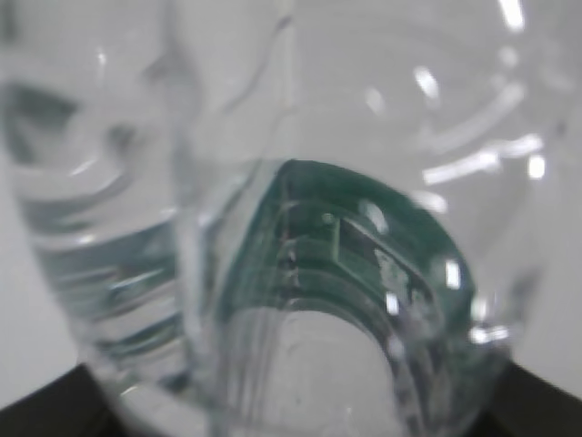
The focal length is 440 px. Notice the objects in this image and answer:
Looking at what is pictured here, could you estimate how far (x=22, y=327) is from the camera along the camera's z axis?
363 mm

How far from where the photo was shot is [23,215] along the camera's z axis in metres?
0.35

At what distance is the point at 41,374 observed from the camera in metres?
0.39

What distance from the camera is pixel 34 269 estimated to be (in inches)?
14.72

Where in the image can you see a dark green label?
[355, 237]

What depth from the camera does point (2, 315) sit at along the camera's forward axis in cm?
33.9

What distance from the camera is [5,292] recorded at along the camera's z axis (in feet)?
1.12

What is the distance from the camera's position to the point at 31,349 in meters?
0.38

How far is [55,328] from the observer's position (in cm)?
41.1
